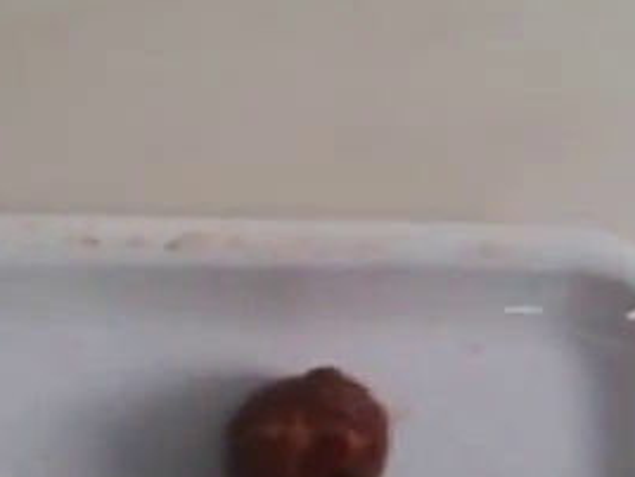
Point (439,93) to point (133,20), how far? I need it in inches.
2.0 inches

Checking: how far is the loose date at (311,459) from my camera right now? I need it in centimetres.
16.2 centimetres

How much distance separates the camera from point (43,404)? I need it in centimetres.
16.9 centimetres

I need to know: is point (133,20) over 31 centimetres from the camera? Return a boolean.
false

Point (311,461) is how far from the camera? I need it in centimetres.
16.2 centimetres

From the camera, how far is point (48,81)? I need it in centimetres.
16.9 centimetres

